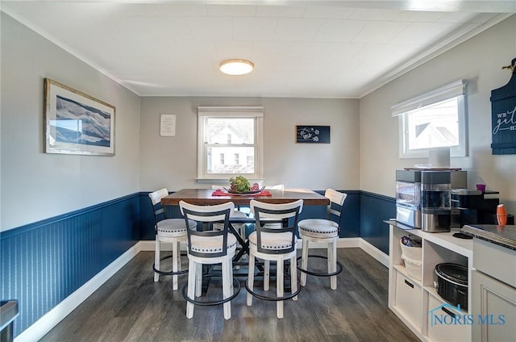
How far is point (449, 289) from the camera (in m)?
1.51
